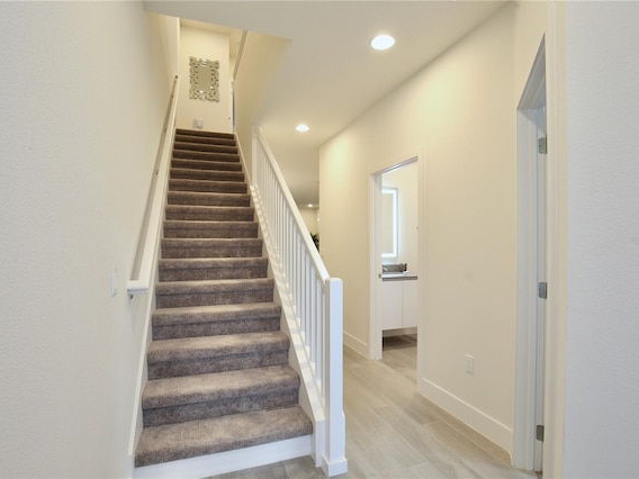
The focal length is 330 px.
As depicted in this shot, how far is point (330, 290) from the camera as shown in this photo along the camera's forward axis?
1.83 m

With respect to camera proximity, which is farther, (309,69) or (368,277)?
(368,277)

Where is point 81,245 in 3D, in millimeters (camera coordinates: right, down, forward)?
(-769, 20, 1054)

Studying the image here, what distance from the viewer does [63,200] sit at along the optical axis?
922 millimetres

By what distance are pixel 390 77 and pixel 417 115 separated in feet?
1.40

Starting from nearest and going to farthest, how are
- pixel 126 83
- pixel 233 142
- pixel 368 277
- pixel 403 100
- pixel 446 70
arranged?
1. pixel 126 83
2. pixel 446 70
3. pixel 403 100
4. pixel 368 277
5. pixel 233 142

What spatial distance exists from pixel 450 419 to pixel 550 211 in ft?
6.51

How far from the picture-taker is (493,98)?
2111 millimetres

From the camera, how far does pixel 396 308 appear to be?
425 cm

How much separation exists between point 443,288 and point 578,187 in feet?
5.92

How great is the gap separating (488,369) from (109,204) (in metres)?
2.34

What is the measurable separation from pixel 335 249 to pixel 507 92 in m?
2.84

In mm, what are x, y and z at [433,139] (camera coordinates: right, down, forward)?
(908, -794, 2672)

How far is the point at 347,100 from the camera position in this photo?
341cm

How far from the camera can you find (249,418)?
199cm

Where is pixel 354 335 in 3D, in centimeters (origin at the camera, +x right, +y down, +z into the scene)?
(42, 115, 397)

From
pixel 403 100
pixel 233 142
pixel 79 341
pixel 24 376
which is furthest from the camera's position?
pixel 233 142

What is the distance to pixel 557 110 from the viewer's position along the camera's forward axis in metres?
0.92

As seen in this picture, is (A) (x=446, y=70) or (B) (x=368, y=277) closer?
(A) (x=446, y=70)

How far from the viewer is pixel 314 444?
1.91m

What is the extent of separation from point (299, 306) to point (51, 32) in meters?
1.92

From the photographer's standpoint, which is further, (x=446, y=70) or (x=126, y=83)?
(x=446, y=70)

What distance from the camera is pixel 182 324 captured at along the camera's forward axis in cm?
238
